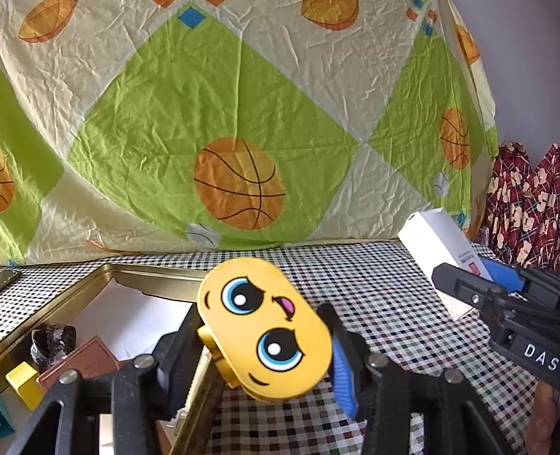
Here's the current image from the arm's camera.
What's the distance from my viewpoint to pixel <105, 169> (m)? 0.368 meters
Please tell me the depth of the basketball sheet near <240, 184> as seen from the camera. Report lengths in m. 0.438 meters
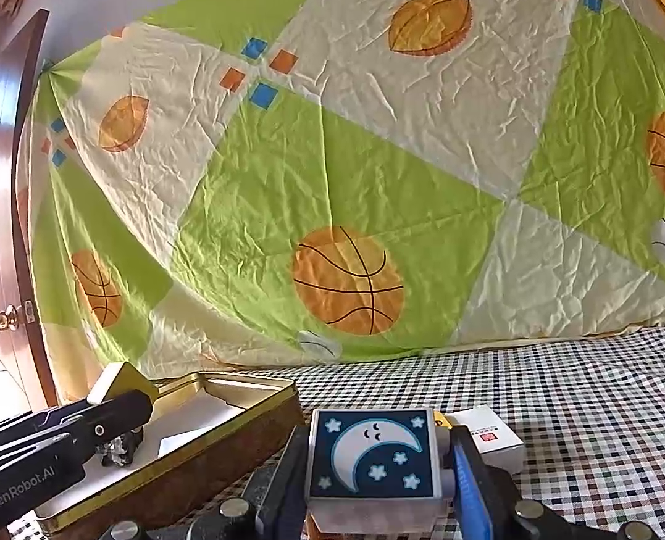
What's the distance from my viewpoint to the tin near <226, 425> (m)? 0.289 meters
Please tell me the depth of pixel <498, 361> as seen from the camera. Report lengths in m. 0.453 meters
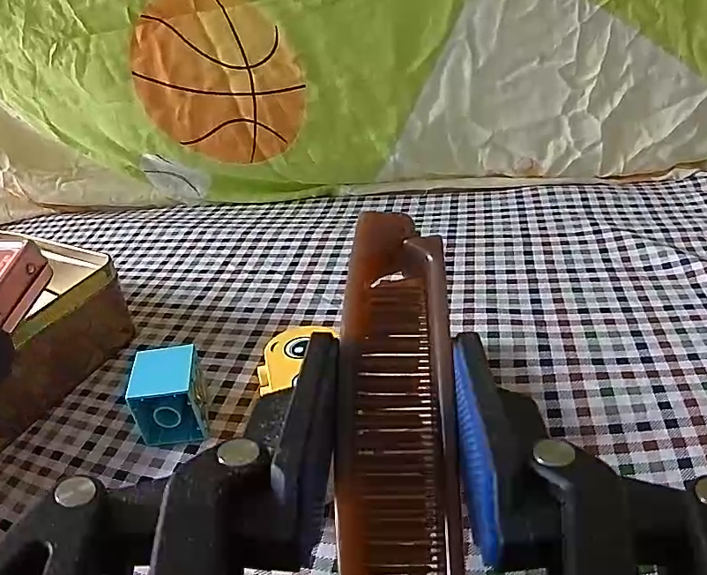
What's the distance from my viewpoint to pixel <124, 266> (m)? 0.418 meters
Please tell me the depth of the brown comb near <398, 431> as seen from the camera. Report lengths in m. 0.108 meters
